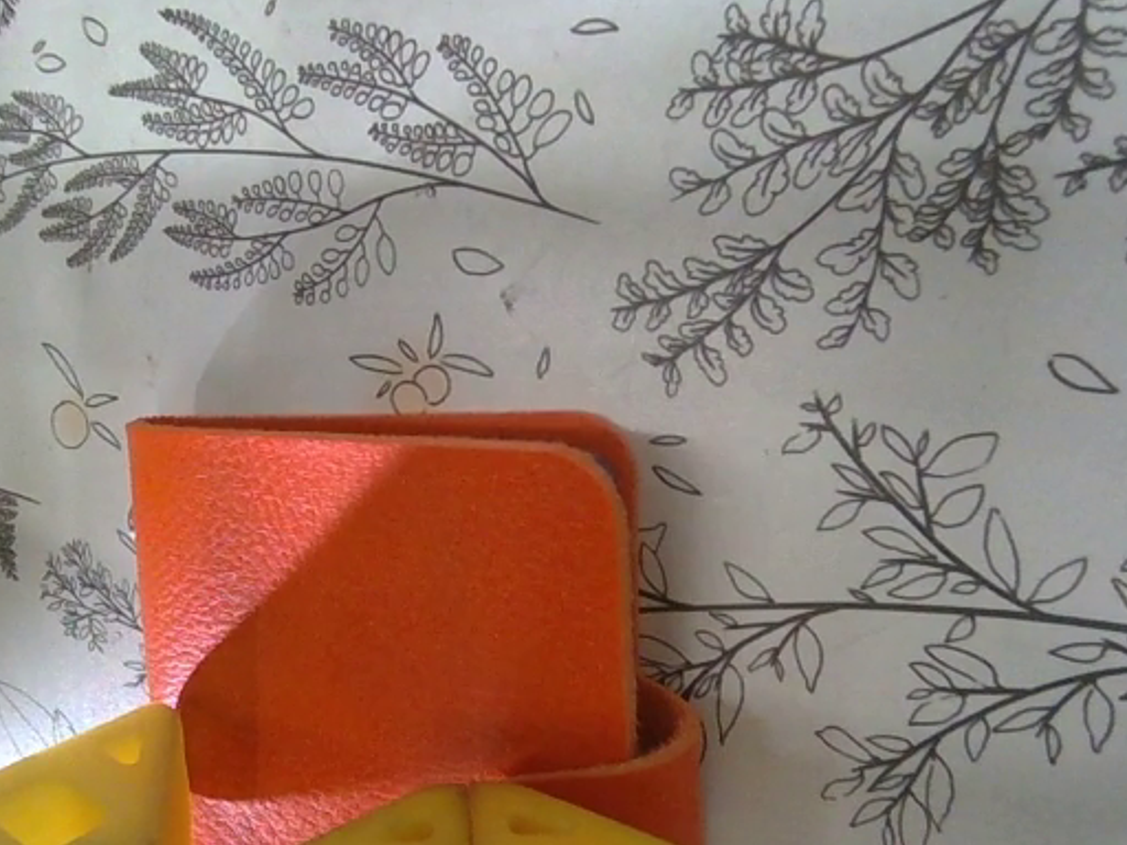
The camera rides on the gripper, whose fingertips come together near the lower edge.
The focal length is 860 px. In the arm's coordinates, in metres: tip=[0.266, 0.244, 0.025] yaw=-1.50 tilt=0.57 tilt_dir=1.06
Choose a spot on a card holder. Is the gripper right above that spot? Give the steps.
Card holder: at (388, 612)
Going straight down, the gripper lands at: (531, 768)
Offset right in the picture ≈ -0.011 m
Offset up in the picture ≈ 0.022 m
Picture right, in the arm's axes = (cos(yaw), sin(yaw)) = (cos(-1.50), sin(-1.50)) = (0.071, -0.997)
Picture up, in the arm's axes = (-sin(yaw), cos(yaw)) = (0.997, 0.071)
Move = offset right * picture right + offset up * picture up = -0.011 * (0.071, -0.997) + 0.022 * (0.997, 0.071) = (0.021, 0.013) m
New position = tip + move = (0.266, 0.244) + (0.021, 0.013) = (0.287, 0.257) m
Distance to move = sqrt(0.021^2 + 0.013^2) = 0.025 m
Lined up (within 0.02 m)? 0.025 >= 0.02, so no
